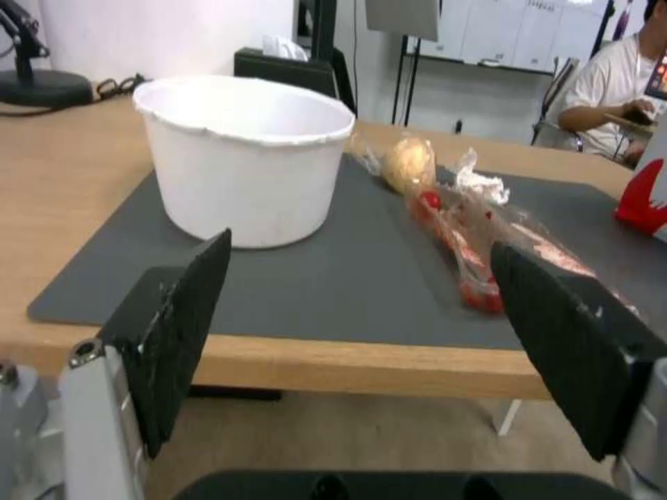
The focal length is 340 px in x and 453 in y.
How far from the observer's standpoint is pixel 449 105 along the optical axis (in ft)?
10.237

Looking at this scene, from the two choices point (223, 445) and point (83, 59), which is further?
point (223, 445)

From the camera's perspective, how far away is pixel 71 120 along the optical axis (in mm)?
553

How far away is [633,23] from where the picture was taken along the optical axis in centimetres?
274.1

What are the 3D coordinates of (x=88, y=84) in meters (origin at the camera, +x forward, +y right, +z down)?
(0.636, -0.465, -0.237)

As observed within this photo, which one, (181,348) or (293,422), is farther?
(293,422)

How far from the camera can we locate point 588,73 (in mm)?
1855

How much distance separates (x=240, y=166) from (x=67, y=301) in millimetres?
154

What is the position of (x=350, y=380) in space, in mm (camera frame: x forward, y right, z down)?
(273, 14, 79)

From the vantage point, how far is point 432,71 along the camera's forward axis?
3.002 metres

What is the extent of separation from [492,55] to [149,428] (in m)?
3.325

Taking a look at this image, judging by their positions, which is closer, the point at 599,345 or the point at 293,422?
the point at 599,345

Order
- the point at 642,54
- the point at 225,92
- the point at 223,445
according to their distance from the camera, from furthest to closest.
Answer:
1. the point at 642,54
2. the point at 223,445
3. the point at 225,92

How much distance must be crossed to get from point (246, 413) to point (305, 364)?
95.8cm

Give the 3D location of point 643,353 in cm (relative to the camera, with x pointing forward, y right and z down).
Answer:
(7.5, 7.0, 1.8)

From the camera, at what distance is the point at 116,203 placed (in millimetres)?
379

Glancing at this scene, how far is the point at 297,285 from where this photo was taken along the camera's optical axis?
0.319 metres

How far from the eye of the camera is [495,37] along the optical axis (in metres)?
2.784

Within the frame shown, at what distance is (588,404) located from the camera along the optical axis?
8.6cm

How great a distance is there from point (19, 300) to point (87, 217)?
110 millimetres

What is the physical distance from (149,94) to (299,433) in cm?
93.2

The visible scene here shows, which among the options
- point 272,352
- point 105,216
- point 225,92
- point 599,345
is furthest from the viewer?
point 225,92

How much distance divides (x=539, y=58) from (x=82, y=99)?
334.6 cm
